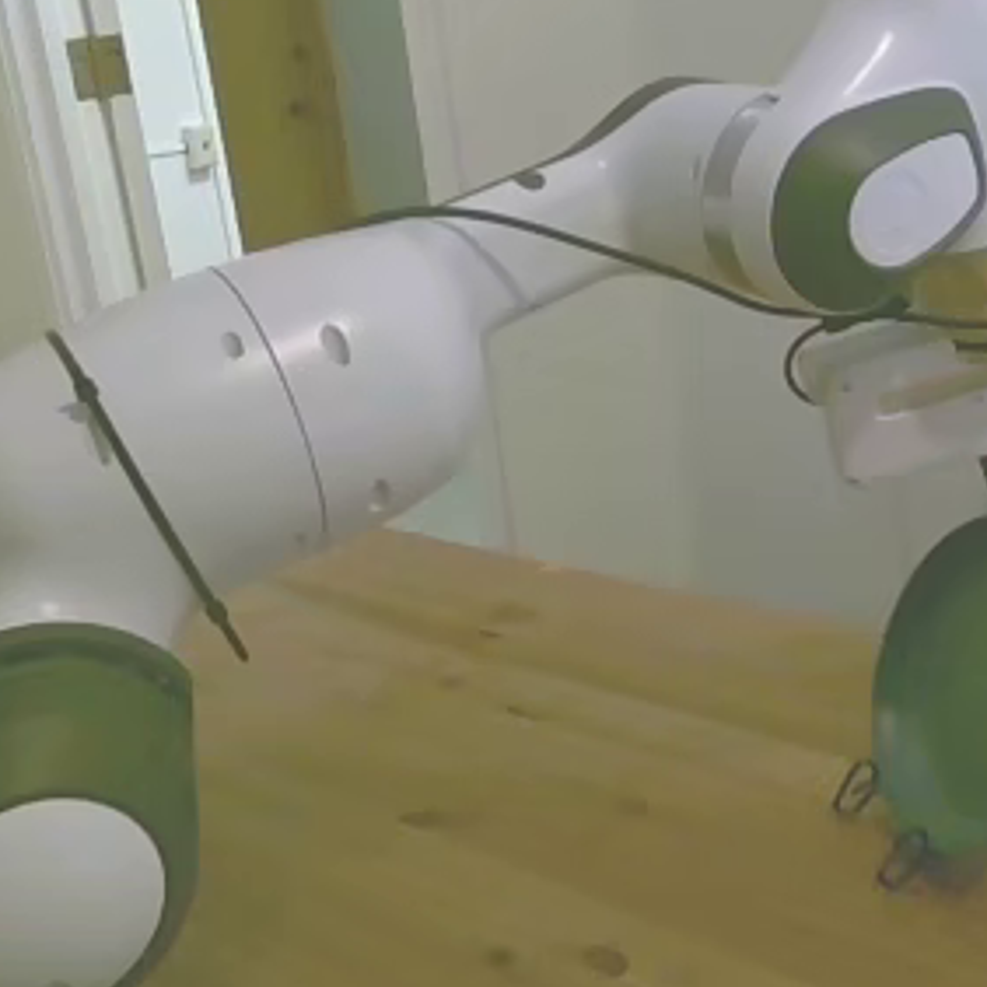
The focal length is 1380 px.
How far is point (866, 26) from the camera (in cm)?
57.1
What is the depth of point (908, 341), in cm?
66.8
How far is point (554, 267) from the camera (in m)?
0.627
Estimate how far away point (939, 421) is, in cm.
68.5
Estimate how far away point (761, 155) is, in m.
0.560
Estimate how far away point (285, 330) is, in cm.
45.2
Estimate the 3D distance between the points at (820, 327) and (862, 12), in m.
0.166
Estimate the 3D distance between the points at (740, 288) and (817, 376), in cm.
11.6
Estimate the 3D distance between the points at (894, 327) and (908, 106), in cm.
14.9
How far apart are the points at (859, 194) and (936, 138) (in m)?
0.042
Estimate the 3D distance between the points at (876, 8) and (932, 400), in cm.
20.6
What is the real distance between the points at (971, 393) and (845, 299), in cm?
14.7
